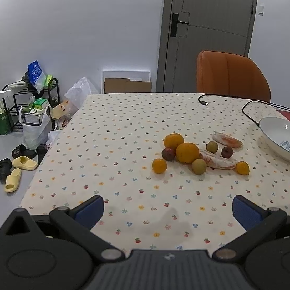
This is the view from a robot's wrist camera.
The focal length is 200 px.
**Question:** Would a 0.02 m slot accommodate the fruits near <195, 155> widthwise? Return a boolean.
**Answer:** false

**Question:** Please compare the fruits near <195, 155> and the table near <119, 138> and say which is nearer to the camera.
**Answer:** The fruits, by the look of it.

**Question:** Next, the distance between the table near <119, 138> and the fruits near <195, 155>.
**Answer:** Around 167 mm.

